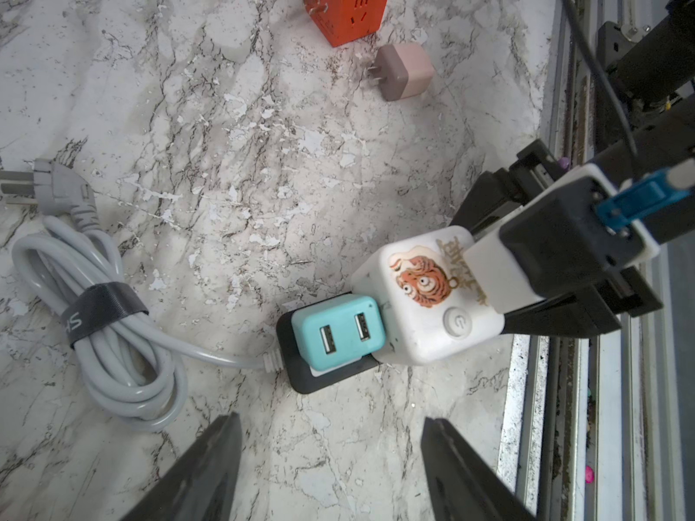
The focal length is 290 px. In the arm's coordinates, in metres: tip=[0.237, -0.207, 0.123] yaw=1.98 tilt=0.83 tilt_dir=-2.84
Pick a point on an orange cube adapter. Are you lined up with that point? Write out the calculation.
Orange cube adapter: at (347, 20)
Spot straight below the gripper: (310, 403)
Error right in the image: about 0.027 m
Error up in the image: about 0.318 m
Image right, in the arm's axes = (cos(yaw), sin(yaw)) = (cos(1.98), sin(1.98)) = (-0.398, 0.917)
Image up, in the arm's axes = (-sin(yaw), cos(yaw)) = (-0.917, -0.398)
Move = error right * image right + error up * image up = 0.027 * (-0.398, 0.917) + 0.318 * (-0.917, -0.398) = (-0.302, -0.102) m
Goal = tip + move = (0.237, -0.207) + (-0.302, -0.102) = (-0.065, -0.309) m
Length of the move = sqrt((-0.302)^2 + (-0.102)^2) = 0.319 m
Lined up (within 0.02 m)? 0.319 >= 0.02, so no
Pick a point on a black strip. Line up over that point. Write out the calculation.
Black strip: at (110, 301)
Spot straight below the gripper: (310, 403)
Error right in the image: about -0.118 m
Error up in the image: about 0.053 m
Image right, in the arm's axes = (cos(yaw), sin(yaw)) = (cos(1.98), sin(1.98)) = (-0.398, 0.917)
Image up, in the arm's axes = (-sin(yaw), cos(yaw)) = (-0.917, -0.398)
Move = error right * image right + error up * image up = -0.118 * (-0.398, 0.917) + 0.053 * (-0.917, -0.398) = (-0.002, -0.129) m
Goal = tip + move = (0.237, -0.207) + (-0.002, -0.129) = (0.235, -0.336) m
Length of the move = sqrt((-0.002)^2 + (-0.129)^2) = 0.129 m
Lined up before the move (within 0.02 m)? 0.129 >= 0.02, so no
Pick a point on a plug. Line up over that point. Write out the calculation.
Plug: at (52, 187)
Spot straight below the gripper: (310, 403)
Error right in the image: about -0.173 m
Error up in the image: about 0.125 m
Image right, in the arm's axes = (cos(yaw), sin(yaw)) = (cos(1.98), sin(1.98)) = (-0.398, 0.917)
Image up, in the arm's axes = (-sin(yaw), cos(yaw)) = (-0.917, -0.398)
Move = error right * image right + error up * image up = -0.173 * (-0.398, 0.917) + 0.125 * (-0.917, -0.398) = (-0.046, -0.208) m
Goal = tip + move = (0.237, -0.207) + (-0.046, -0.208) = (0.191, -0.415) m
Length of the move = sqrt((-0.046)^2 + (-0.208)^2) = 0.213 m
Lined up before the move (within 0.02 m)? 0.213 >= 0.02, so no
